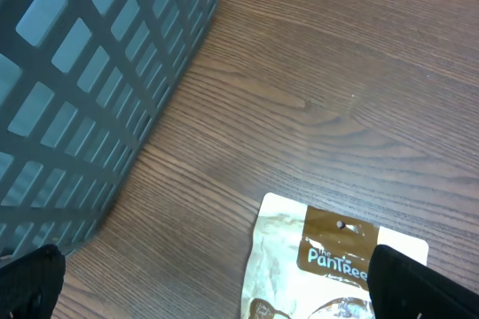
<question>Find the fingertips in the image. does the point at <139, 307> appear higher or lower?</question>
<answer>lower</answer>
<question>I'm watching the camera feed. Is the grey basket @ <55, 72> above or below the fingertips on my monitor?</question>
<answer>above</answer>
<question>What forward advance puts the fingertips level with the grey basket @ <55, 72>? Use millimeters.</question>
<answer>73 mm</answer>
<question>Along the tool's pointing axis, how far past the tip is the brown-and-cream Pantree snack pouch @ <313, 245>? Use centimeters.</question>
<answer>13.3 cm</answer>
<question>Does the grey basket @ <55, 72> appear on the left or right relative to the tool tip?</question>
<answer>left</answer>
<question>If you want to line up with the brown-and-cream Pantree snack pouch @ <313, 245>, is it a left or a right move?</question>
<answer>right</answer>
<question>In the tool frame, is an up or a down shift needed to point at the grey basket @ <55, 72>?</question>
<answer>up</answer>
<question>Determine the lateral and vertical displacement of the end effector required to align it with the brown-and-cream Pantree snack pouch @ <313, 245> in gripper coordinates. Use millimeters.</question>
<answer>94 mm to the right and 114 mm down</answer>
